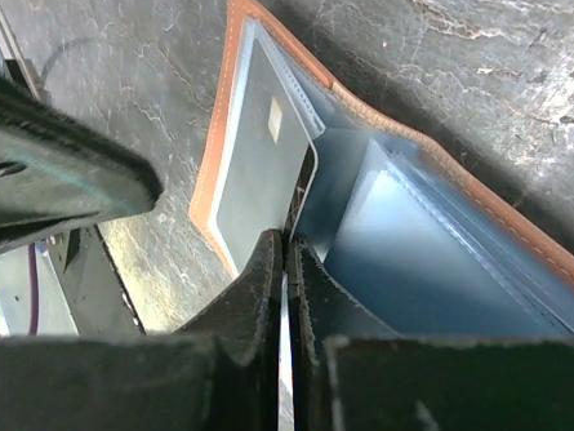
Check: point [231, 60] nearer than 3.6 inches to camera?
No.
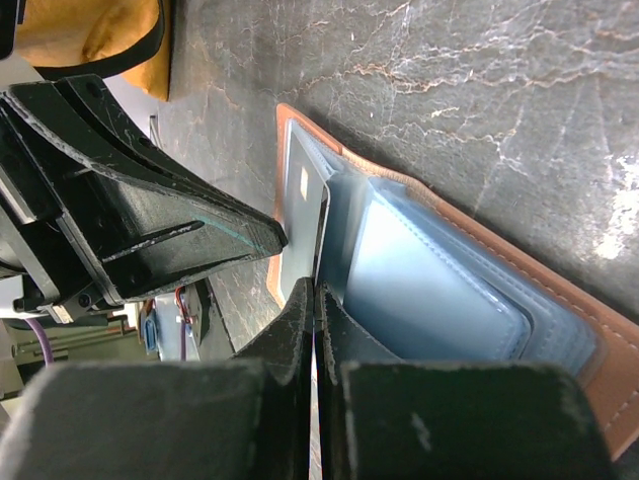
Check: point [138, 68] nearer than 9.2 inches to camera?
No.
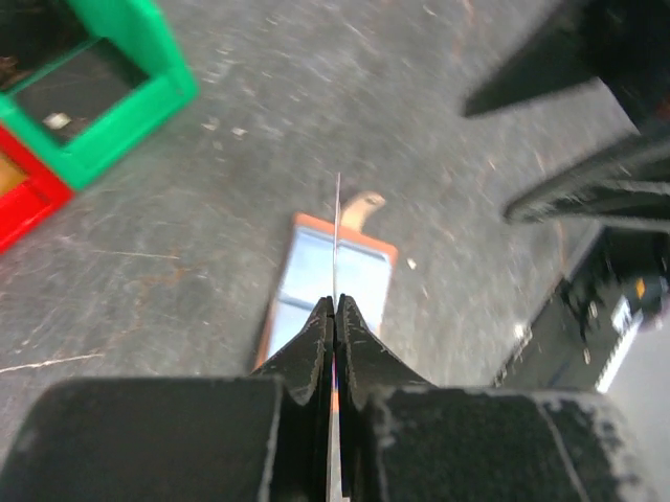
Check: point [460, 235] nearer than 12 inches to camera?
No.
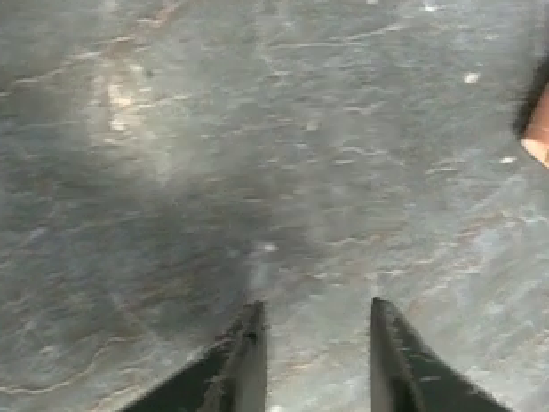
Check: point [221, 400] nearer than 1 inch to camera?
No.
